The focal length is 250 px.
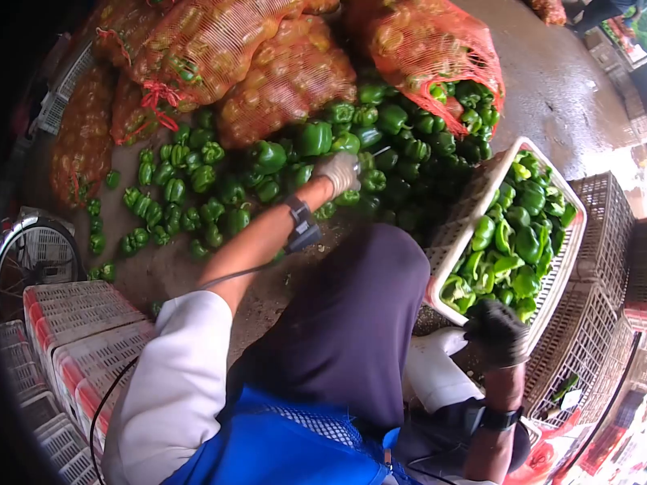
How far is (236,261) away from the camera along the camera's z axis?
30.9cm

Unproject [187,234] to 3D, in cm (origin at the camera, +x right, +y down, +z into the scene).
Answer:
(-43.6, -2.9, 70.3)

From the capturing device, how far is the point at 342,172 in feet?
1.439

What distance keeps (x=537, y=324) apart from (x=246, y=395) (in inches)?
26.28

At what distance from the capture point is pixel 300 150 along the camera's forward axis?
2.059ft

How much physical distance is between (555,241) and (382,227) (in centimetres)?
60.1

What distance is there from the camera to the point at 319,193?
0.418m

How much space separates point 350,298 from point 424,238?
505 mm

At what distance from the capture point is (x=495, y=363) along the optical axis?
0.839 feet

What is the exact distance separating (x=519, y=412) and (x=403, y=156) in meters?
0.674

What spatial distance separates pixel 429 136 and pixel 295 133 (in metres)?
0.373

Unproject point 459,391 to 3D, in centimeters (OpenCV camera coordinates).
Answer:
(28.6, 33.3, 41.6)

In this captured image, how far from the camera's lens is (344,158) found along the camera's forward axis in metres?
0.447

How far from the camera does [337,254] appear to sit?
0.269m

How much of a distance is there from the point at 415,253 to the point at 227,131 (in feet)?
2.101

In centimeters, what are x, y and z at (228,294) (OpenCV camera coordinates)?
(-12.0, 6.2, 28.9)

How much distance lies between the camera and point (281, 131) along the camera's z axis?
25.91 inches

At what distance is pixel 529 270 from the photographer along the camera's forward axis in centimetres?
42.6
